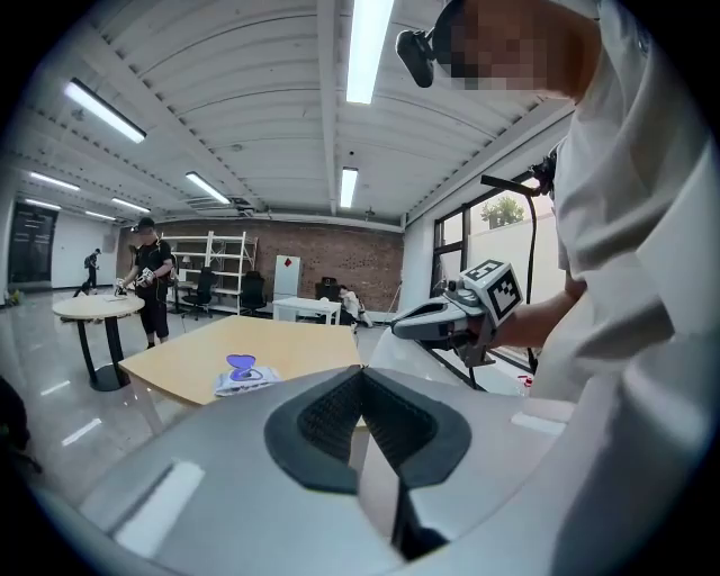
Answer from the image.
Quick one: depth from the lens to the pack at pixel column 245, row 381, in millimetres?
455 mm
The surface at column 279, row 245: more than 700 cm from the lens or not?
no
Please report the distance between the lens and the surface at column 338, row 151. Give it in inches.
78 in
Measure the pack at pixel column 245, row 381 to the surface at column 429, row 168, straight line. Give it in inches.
119 in
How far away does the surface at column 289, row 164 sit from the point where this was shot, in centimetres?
231 cm
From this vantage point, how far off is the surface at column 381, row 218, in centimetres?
439 cm
